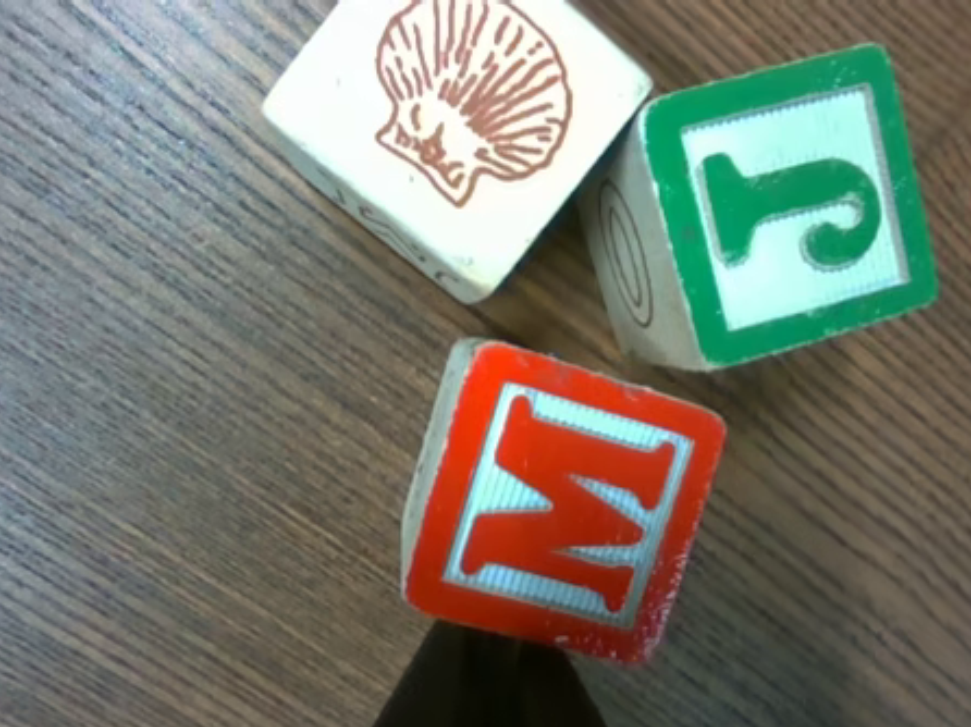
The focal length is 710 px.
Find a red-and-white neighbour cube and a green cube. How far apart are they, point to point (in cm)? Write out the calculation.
Red-and-white neighbour cube: at (569, 458), depth ≈ 7.6 cm
Green cube: at (752, 210), depth ≈ 7.6 cm
Difference in the image plane ≈ 3.3 cm
Depth difference = 7.6 − 7.6 = 0.0 cm
Straight-line distance = √(difference in the image plane² + depth difference²) = √(3.3² + 0.0²) = 3.3 cm
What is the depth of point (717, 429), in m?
0.08
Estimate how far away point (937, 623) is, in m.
0.12
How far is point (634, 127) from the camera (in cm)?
7.6
